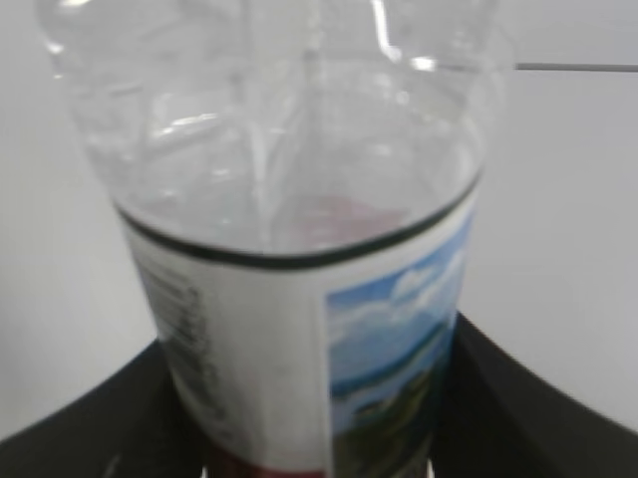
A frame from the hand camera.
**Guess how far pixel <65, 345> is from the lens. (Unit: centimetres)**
It's roughly 22.1 centimetres from the lens.

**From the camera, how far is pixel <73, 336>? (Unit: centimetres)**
Around 22.8 centimetres.

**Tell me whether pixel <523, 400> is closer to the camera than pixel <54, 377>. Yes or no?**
yes

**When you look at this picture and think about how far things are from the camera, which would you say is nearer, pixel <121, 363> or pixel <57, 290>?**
Going with pixel <57, 290>.

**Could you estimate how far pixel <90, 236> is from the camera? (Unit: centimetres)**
Estimated at 24.3 centimetres.

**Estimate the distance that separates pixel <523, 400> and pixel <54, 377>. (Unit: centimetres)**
About 20.5 centimetres, straight-line.

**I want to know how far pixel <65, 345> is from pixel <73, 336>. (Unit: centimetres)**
Straight line: 0.7 centimetres.

